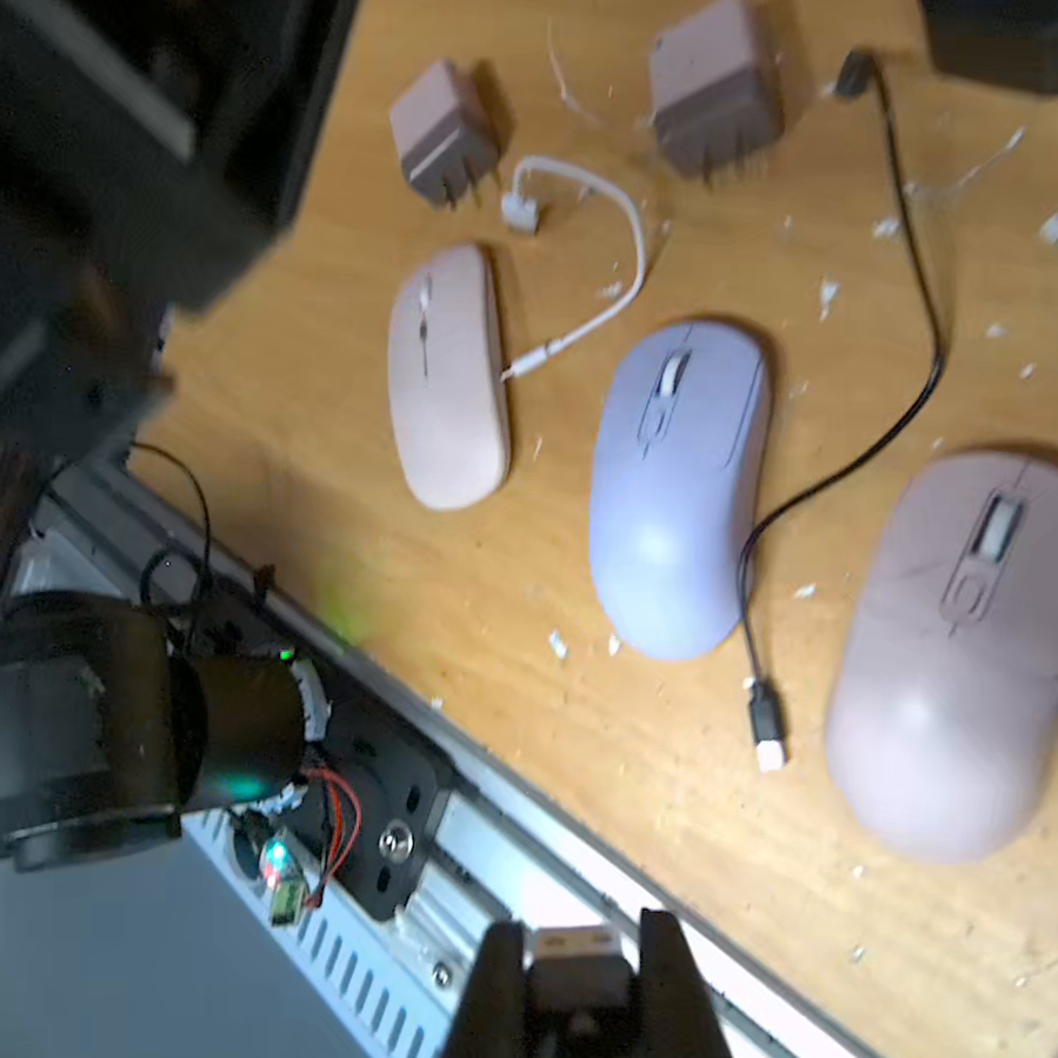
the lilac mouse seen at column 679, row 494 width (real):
0.055 m.
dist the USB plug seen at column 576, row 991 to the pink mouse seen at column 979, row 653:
0.159 m.
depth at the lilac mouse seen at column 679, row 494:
0.258 m.
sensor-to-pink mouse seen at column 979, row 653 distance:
0.202 m.
